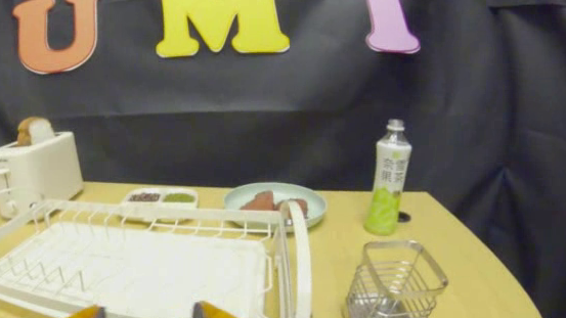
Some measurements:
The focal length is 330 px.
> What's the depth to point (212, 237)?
Approx. 19.4 inches.
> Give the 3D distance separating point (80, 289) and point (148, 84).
Approx. 26.1 inches.
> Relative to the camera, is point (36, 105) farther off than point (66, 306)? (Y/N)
Y.
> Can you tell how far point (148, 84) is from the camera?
Approx. 32.0 inches.
